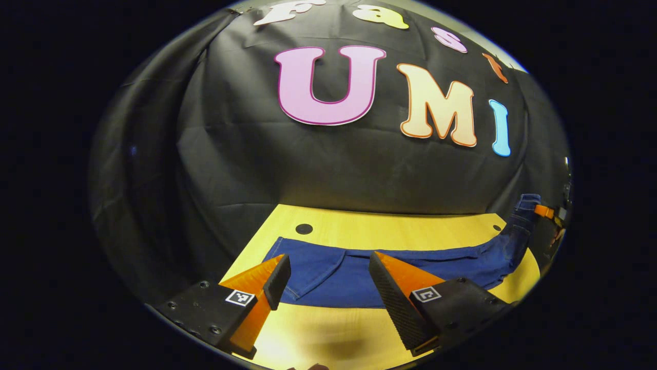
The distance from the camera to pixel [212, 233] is 62.8 cm.
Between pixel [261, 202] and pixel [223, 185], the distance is 17.8 cm.
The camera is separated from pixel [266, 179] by 55.2 cm.
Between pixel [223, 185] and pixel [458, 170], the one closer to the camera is pixel [458, 170].
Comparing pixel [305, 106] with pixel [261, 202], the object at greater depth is pixel [261, 202].
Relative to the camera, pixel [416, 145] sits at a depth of 43.6 cm.
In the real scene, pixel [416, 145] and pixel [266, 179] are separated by 51.6 cm, point to point.
